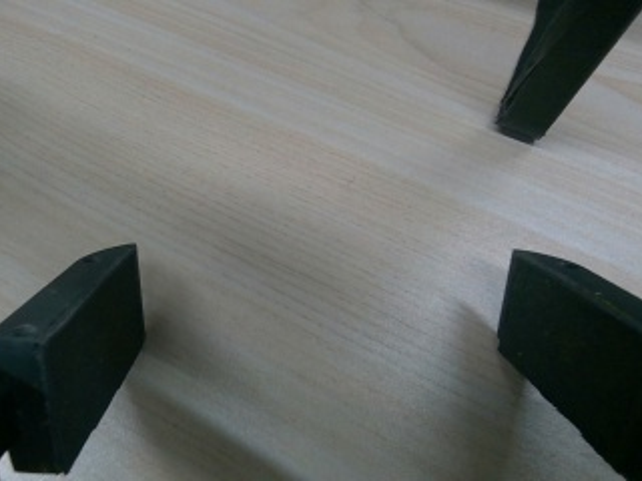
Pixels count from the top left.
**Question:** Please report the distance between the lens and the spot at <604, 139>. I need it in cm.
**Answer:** roughly 18.4 cm

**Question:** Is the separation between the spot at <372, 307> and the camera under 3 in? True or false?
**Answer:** false

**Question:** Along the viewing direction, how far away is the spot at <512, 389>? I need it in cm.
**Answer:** roughly 13.6 cm

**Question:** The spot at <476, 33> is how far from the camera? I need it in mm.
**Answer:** roughly 214 mm

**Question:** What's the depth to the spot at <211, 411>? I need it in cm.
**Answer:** roughly 12.7 cm

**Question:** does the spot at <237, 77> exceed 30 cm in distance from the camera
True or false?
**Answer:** false

